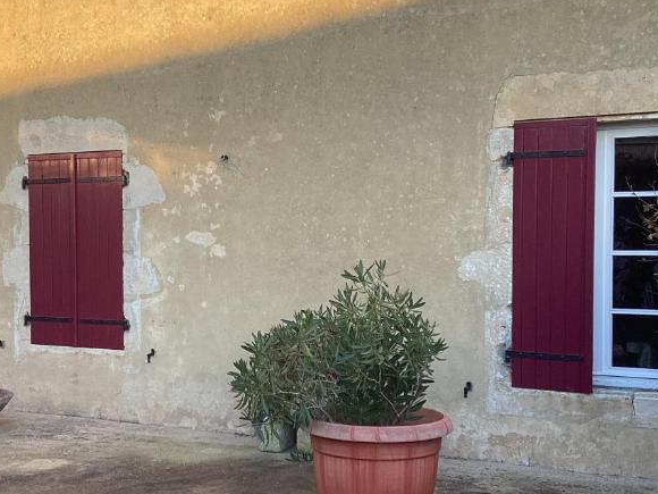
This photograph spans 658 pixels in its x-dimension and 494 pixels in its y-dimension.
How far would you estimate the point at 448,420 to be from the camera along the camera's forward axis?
426 centimetres

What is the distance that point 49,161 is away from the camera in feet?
23.4

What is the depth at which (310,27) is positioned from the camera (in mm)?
6211

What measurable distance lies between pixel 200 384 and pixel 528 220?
2.55m

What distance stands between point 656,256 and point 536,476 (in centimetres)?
140

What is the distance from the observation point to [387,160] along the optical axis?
5953mm

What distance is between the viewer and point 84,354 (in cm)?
703

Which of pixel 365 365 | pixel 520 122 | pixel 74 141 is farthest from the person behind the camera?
pixel 74 141

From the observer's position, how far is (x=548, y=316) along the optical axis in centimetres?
551

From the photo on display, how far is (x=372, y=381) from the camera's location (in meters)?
4.13

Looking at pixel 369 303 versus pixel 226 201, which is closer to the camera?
pixel 369 303

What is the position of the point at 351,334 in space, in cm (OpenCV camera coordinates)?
(9, 38, 413)

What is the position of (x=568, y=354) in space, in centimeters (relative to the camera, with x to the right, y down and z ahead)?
(135, 61, 544)

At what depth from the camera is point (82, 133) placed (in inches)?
277

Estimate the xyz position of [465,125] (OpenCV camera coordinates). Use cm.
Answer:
(81, -72, 576)

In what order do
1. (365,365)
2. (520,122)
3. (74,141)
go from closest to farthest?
(365,365)
(520,122)
(74,141)

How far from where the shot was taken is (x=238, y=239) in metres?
6.45

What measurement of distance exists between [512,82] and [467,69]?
0.28 metres

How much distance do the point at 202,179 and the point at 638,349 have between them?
304cm

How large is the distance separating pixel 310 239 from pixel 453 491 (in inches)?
75.9

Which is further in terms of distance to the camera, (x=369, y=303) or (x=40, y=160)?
(x=40, y=160)

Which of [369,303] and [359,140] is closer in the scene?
[369,303]

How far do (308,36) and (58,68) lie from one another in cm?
212
